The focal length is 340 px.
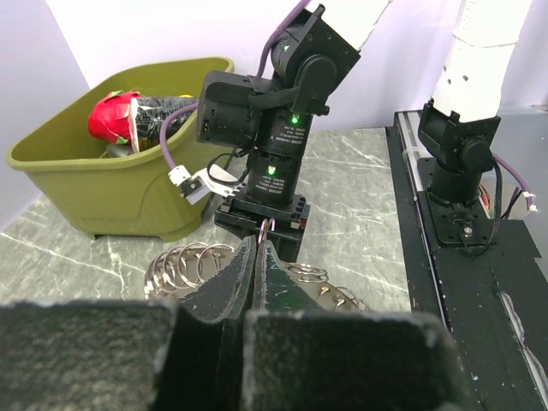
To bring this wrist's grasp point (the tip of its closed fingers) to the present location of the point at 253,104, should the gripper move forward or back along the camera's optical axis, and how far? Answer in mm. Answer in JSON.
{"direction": "forward", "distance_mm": 166}

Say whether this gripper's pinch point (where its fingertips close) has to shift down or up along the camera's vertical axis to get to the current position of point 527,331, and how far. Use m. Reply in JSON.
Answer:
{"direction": "down", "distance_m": 0.110}

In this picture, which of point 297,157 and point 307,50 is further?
point 297,157

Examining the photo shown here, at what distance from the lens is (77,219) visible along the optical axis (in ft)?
1.70

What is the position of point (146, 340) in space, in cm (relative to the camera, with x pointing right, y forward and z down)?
(-1.2, 3.1, 1.3)

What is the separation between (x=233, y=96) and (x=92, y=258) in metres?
0.38

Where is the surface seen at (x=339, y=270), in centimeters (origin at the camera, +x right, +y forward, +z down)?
(8.8, 44.1, 8.2)

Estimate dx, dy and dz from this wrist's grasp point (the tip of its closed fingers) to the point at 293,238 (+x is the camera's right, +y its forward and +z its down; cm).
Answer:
(2.8, 21.4, 1.6)

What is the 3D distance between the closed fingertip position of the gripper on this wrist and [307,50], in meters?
0.21

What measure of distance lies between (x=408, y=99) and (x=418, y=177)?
0.807 feet

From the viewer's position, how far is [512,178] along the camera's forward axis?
0.52m

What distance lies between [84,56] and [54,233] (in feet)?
1.40

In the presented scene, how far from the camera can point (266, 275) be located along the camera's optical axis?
0.10 metres

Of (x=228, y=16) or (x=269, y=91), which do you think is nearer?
(x=269, y=91)

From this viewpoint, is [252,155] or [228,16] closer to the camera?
[252,155]

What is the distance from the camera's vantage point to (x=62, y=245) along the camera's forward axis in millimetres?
565

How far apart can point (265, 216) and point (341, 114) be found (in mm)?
473

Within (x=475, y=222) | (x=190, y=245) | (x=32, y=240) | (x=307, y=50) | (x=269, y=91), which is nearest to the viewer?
(x=307, y=50)

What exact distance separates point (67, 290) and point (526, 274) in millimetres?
607

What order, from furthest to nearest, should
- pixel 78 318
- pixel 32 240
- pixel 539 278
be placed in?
pixel 32 240 > pixel 539 278 > pixel 78 318

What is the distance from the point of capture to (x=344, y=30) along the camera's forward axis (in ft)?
0.94

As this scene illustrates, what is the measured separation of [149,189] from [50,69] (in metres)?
0.48

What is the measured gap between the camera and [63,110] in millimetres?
574

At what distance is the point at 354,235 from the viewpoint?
0.48m

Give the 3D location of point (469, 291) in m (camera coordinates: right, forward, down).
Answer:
(0.228, 0.386, 0.097)

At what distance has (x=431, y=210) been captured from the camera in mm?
480

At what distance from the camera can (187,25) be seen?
67.6 centimetres
